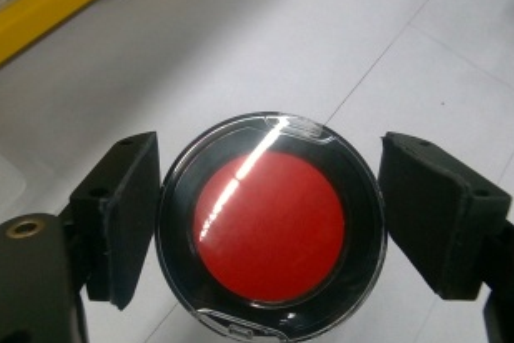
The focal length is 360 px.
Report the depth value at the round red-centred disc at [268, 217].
8.7 centimeters
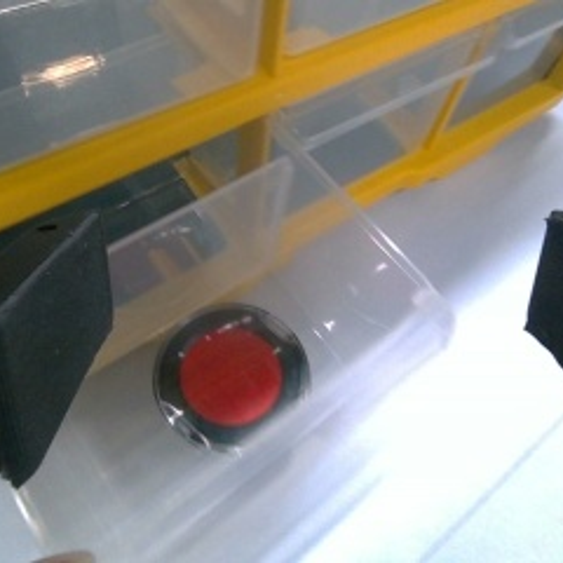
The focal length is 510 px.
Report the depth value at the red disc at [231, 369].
20.0 centimeters
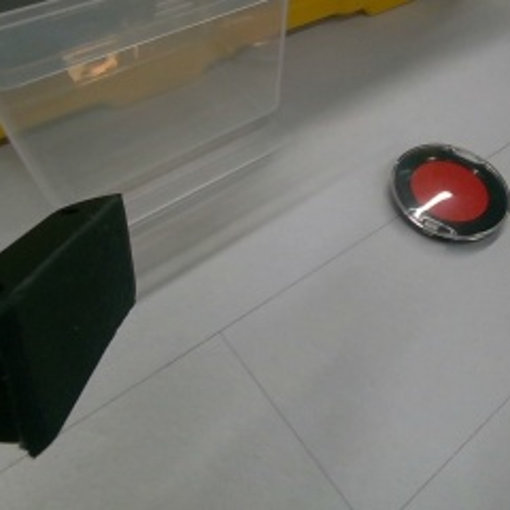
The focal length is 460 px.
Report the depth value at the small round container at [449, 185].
23.7 centimeters
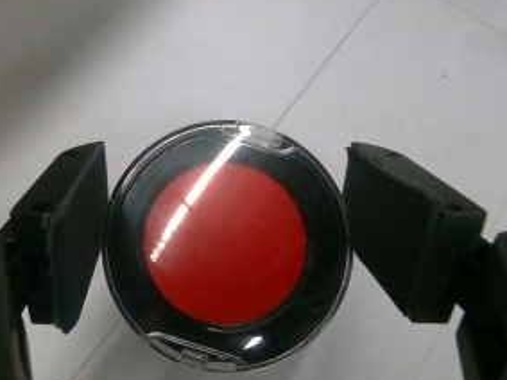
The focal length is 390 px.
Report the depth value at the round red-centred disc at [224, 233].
8.8 centimeters
